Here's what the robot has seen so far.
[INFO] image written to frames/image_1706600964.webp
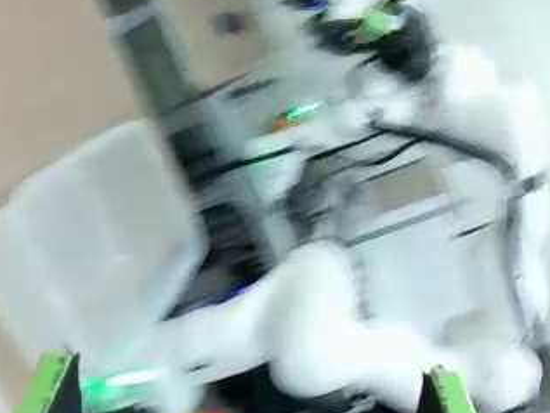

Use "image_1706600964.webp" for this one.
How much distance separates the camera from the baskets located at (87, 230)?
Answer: 0.80 meters
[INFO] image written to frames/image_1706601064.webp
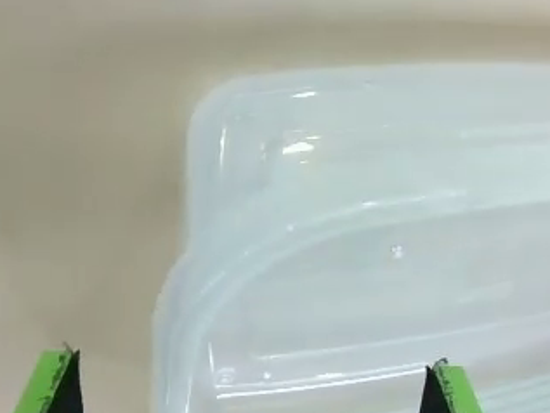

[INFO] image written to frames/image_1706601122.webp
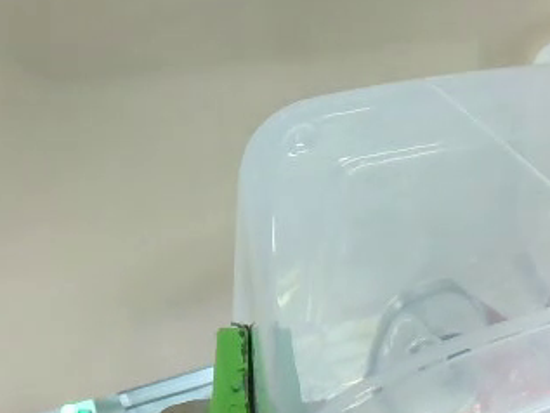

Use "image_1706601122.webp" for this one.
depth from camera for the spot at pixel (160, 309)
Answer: 0.41 meters
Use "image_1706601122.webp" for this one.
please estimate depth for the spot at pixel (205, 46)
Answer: 0.32 meters
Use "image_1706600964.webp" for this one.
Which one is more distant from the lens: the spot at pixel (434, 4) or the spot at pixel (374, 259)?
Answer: the spot at pixel (434, 4)
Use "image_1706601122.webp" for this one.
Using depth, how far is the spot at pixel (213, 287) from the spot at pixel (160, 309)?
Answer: 0.04 meters
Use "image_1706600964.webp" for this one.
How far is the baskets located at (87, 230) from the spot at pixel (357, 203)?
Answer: 1.58 meters
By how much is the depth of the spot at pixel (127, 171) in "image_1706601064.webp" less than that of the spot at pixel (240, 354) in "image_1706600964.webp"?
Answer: 0.70 meters
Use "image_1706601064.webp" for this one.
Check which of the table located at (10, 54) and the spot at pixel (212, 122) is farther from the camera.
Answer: the spot at pixel (212, 122)
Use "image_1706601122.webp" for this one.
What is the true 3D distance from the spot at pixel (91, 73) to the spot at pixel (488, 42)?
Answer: 0.24 meters
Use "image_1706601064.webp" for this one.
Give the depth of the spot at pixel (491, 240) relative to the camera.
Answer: 0.27 meters
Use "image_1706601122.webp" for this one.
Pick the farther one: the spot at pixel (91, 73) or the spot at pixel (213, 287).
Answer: the spot at pixel (213, 287)
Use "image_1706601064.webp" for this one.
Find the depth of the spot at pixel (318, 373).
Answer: 0.29 meters
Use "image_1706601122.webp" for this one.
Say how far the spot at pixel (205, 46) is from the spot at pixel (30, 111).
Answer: 0.10 meters
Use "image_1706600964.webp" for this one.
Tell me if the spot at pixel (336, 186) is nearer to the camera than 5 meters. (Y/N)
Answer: Y
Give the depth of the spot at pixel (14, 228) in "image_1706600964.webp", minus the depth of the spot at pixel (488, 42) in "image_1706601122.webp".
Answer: 0.29 meters
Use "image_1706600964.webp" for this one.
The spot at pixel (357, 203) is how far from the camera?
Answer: 2.28 meters
